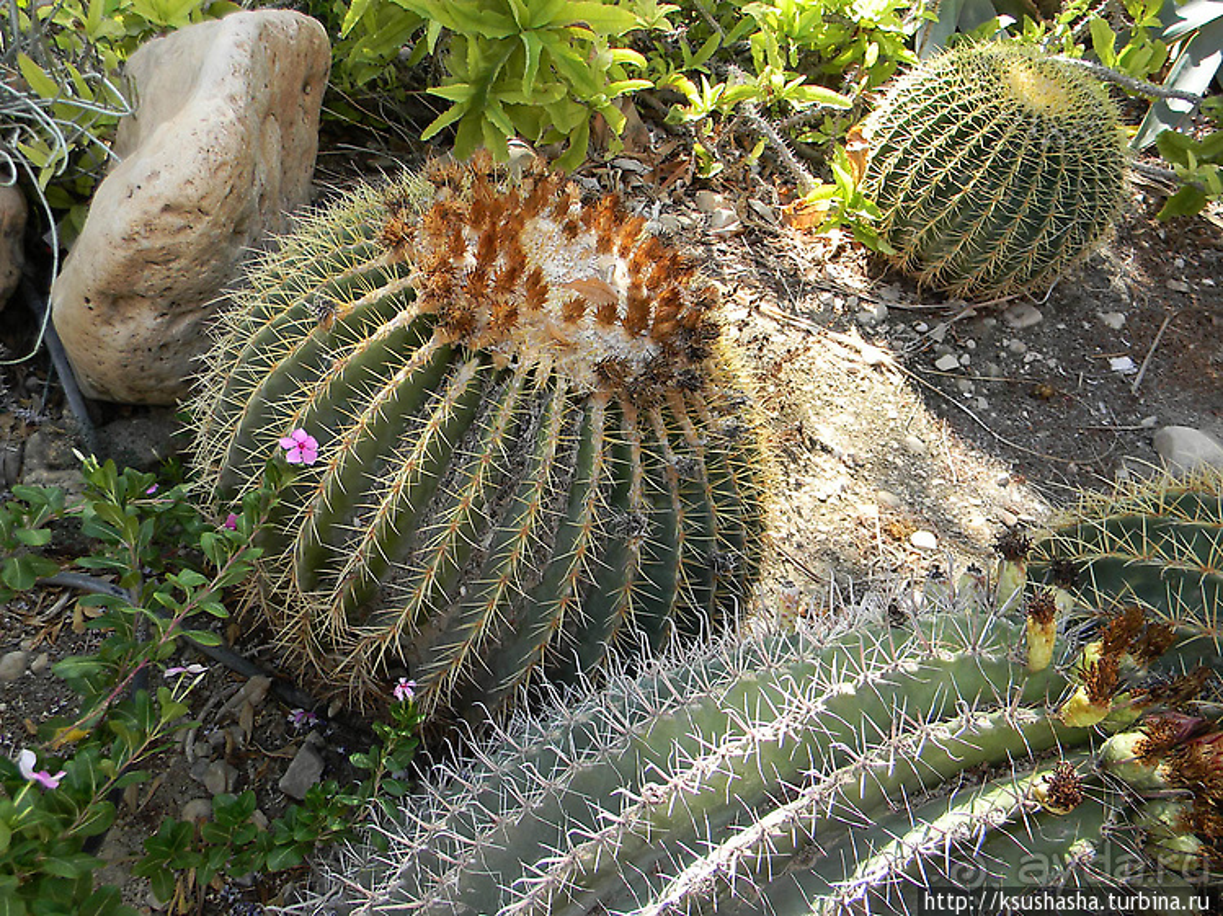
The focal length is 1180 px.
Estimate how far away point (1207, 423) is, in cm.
157.9
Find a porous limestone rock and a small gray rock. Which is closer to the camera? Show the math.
Porous limestone rock: at (190, 196), depth ≈ 107.1 cm
Small gray rock: at (141, 440), depth ≈ 121.2 cm
Depths: 107.1 < 121.2
Closer to the camera: porous limestone rock
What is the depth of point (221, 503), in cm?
101.3
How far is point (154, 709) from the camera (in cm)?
81.7
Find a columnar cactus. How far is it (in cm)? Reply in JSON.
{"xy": [810, 789], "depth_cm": 74.0}
